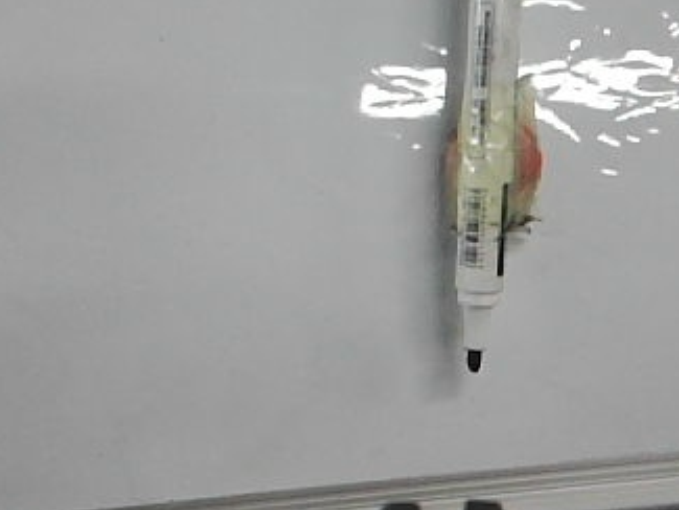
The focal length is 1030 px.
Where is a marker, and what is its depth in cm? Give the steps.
Pixel: (485, 178)
Edges: (460, 132), (515, 135)
Span in the image = √((515 − 460)² + (135 − 132)²) = 55 px
Actual span ≈ 1.6 cm
Distance from the camera = focal length × actual span / span in the image = 1030 × 1.6 / 55 = 30.0 cm
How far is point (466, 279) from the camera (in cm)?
30.2
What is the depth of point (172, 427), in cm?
31.7
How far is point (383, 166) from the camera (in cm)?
31.4
